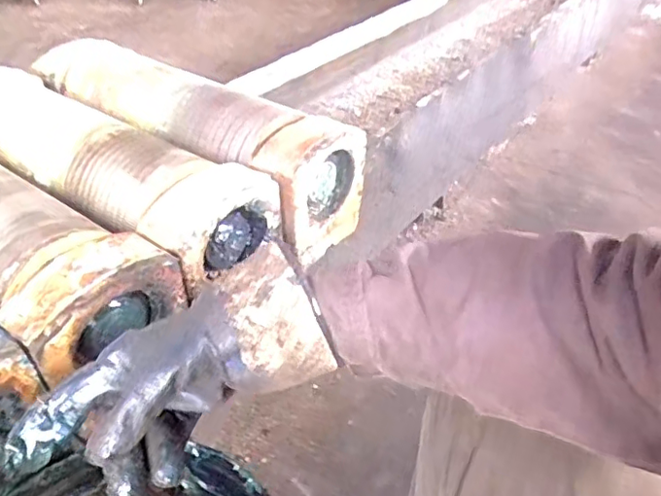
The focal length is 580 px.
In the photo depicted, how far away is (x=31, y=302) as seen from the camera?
1.689 ft

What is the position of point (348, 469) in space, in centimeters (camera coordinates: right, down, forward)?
(2.9, 35.6, 93.5)

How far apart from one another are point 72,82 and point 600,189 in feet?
4.310

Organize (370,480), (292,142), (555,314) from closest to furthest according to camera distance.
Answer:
(555,314), (292,142), (370,480)

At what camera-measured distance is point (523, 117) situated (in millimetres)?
1971

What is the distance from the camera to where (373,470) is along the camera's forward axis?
938mm

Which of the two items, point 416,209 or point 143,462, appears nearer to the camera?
point 143,462

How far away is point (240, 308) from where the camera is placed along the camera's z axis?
0.407m

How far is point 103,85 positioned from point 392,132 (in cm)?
51.2

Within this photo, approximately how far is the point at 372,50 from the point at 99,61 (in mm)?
903

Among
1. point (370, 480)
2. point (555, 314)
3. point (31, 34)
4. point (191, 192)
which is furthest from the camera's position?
point (31, 34)

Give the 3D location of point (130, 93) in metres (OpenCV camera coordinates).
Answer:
(-0.300, -0.231, 0.872)

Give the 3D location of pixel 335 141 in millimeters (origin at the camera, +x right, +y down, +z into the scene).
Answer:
(7, -139, 760)

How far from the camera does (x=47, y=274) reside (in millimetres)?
527

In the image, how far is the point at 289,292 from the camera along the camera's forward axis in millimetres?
411

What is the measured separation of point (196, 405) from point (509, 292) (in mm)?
244

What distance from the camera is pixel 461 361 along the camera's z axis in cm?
37.7

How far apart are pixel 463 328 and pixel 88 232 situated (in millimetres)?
389

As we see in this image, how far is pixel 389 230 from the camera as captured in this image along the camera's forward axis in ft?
4.210

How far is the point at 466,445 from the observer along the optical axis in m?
0.438

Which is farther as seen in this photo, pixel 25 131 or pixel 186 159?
pixel 25 131

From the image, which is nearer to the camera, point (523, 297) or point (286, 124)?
point (523, 297)

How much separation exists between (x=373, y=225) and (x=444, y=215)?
1.140ft
